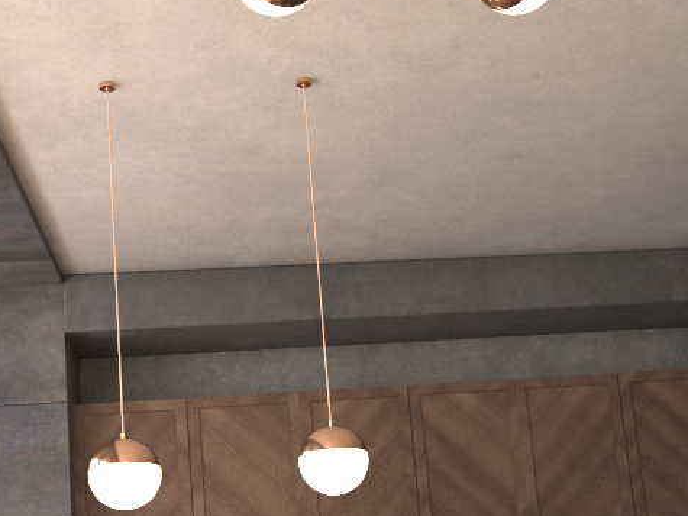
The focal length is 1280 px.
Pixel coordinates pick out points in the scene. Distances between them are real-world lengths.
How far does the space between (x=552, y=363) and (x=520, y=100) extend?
92.4 inches

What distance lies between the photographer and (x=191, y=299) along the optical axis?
6581 mm

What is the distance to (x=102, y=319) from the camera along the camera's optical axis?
6516 mm

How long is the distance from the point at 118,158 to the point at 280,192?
76 centimetres

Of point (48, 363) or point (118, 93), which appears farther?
point (48, 363)

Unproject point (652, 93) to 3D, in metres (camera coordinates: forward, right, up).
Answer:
(5.13, 1.22, 0.65)

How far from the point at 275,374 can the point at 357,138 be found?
2016 millimetres

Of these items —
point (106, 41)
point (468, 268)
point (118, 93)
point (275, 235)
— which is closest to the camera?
point (106, 41)

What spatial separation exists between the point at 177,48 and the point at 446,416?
2732 millimetres

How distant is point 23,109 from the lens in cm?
495

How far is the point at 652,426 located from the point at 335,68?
2.92 m

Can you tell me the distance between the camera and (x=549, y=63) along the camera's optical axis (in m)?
4.84

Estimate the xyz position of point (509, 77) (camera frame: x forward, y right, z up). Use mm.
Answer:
(4935, 627, 673)

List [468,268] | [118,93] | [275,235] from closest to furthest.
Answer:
[118,93] → [275,235] → [468,268]

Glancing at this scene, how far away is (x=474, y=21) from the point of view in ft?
14.9

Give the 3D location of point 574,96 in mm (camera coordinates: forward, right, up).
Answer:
(5109, 908, 630)

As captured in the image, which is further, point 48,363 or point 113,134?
point 48,363

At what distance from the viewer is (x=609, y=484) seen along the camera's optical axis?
6511 millimetres

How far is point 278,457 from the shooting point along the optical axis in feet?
21.2

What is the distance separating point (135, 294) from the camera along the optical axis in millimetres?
6571

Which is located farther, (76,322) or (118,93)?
(76,322)

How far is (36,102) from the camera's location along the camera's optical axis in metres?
4.90

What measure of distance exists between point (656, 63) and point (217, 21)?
5.43 ft
